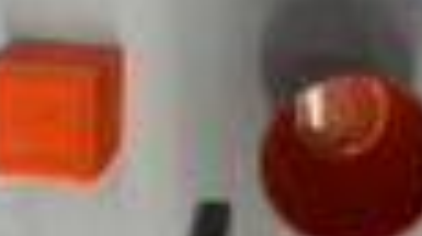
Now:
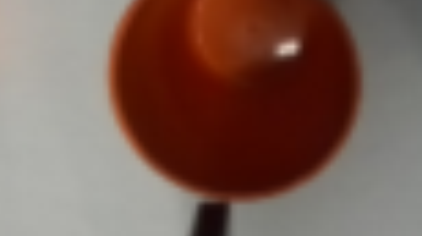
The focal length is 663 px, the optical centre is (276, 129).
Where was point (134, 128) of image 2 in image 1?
[273, 197]
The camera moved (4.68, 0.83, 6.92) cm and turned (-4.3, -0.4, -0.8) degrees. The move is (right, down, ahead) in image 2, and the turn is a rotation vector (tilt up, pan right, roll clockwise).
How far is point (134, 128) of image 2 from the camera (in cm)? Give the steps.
In image 1: (273, 197)
Lens distortion: small
Without the rotation = (273, 197) rotated by (4.3, 0.4, 0.8) degrees = (277, 147)
Shift in x = 277 - 134 = 143 px
Pixels from centre = 277 - 276 = 1 px
Depth = (focal length × move right - pixels from centre × move ahead) / shift = (663 × 4.68 - 1 × 6.92) / 143 = (3102.84 - 6.92) / 143 = 3095.92 / 143 = 21.6 cm
